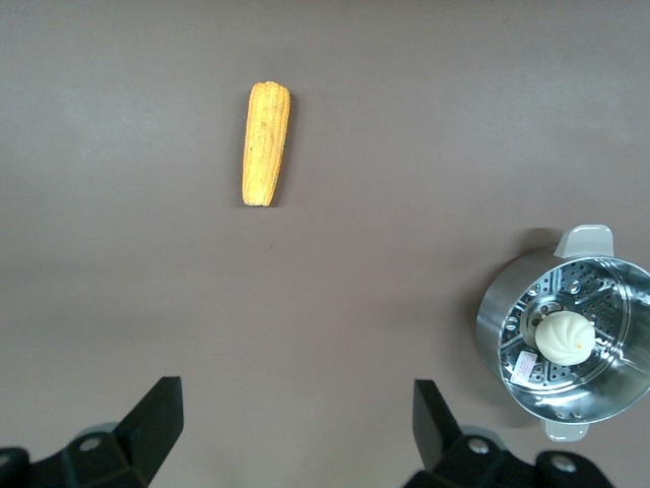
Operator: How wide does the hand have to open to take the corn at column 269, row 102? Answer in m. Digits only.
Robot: 0.048
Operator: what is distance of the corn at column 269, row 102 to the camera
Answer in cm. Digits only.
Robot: 48.1
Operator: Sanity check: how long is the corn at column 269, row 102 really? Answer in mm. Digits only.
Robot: 152
